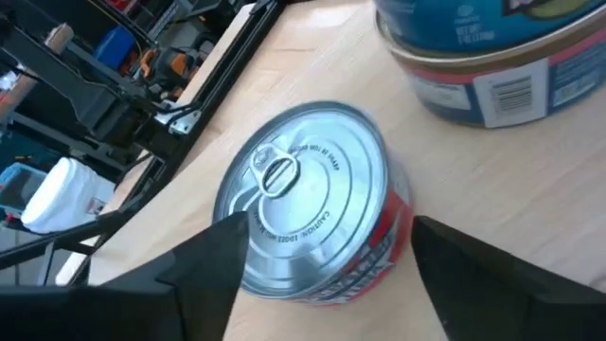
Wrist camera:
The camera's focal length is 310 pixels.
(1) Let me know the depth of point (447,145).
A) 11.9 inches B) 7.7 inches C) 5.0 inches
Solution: C) 5.0 inches
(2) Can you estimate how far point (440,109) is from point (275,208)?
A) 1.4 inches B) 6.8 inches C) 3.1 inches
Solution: C) 3.1 inches
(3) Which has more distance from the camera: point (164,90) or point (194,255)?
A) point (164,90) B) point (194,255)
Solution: A) point (164,90)
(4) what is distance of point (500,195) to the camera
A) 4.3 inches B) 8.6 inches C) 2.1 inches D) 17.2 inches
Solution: A) 4.3 inches
